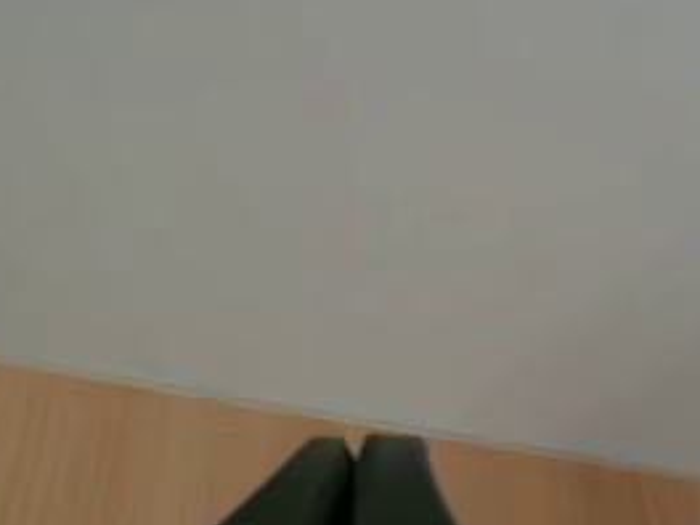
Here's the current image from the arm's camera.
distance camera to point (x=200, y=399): 52.7 centimeters.
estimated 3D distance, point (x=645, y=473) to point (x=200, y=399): 24.6 centimeters.
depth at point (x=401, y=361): 50.7 centimeters.
